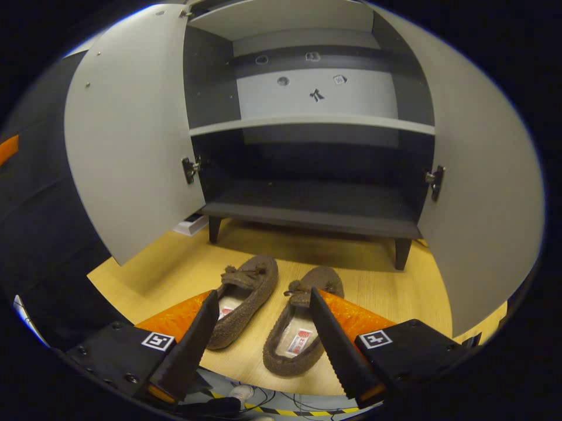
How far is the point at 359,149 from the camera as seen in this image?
528 mm

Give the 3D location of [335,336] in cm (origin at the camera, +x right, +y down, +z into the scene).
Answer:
(3.3, 7.8, 7.8)

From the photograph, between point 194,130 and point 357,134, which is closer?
point 194,130

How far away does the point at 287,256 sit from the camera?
42.0 centimetres

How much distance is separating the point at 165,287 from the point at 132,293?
9.3 cm

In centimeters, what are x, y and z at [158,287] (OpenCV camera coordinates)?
(-26.5, 19.3, 31.5)

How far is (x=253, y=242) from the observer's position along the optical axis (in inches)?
18.58

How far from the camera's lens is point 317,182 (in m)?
0.53

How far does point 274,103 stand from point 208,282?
644 mm

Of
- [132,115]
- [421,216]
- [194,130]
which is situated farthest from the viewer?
[194,130]

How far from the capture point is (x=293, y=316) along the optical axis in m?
0.25

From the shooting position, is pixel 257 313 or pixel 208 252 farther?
pixel 208 252

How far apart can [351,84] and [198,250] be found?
2.467ft

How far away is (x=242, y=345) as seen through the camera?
21.4cm

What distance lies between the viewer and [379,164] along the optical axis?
20.85 inches

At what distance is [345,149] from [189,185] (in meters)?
0.47

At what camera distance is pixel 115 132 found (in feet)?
0.59

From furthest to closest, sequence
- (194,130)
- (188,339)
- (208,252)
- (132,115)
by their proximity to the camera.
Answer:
(208,252), (194,130), (132,115), (188,339)

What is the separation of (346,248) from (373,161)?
328 mm

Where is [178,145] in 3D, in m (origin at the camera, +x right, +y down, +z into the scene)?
(-0.208, -0.156, 0.323)

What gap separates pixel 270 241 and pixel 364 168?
0.39m

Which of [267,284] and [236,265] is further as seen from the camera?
[236,265]

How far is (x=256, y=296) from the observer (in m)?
0.25
